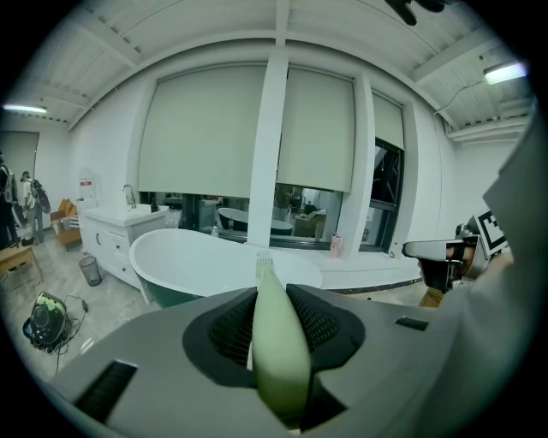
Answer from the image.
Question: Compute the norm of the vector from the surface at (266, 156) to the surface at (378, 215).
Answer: 66.3 inches.

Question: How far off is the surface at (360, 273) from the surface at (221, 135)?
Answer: 81.1 inches.

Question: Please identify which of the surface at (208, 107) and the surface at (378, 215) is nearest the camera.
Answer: The surface at (208, 107).

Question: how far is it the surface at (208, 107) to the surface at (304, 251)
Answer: 74.7 inches.

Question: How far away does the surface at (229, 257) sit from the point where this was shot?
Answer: 42.1 inches.

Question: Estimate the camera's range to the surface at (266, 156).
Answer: 39.6 inches.

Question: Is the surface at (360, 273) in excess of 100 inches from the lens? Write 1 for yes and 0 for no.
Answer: 0

